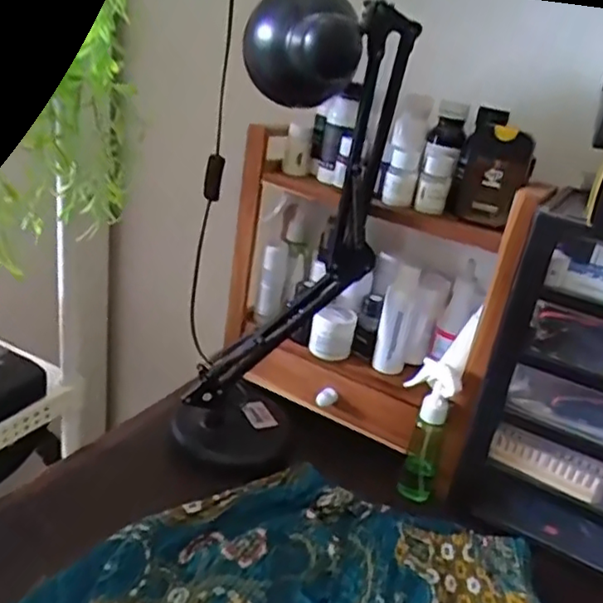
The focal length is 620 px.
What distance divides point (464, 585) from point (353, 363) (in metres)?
0.256

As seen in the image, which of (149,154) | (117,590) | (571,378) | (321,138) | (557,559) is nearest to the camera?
(117,590)

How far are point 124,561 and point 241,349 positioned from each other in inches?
9.39

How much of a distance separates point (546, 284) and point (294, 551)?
33.5 centimetres

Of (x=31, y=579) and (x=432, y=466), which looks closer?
(x=31, y=579)

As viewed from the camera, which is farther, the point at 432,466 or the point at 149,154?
the point at 149,154

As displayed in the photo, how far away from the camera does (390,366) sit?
2.304 ft

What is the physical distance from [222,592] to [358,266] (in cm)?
34.2

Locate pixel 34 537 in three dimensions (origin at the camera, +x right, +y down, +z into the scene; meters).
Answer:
(-0.250, 0.221, 0.582)

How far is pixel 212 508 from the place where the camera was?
0.599m

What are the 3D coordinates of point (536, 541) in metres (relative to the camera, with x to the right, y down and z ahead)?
(0.237, 0.242, 0.630)

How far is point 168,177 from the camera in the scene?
91.8 centimetres

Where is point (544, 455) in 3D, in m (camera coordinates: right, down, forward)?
(0.243, 0.154, 0.623)

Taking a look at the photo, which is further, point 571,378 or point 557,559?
point 557,559

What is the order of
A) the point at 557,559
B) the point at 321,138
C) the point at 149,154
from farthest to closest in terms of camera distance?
the point at 149,154, the point at 321,138, the point at 557,559

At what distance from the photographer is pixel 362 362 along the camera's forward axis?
0.724 m

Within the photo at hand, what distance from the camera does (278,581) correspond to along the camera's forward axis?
551mm

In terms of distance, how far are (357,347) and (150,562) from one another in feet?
1.055

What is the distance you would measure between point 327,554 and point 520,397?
0.792 feet

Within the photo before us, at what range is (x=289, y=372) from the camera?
2.502 feet

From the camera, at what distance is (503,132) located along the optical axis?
58.4cm

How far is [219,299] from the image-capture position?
2.663 ft

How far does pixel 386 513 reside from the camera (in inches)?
25.41
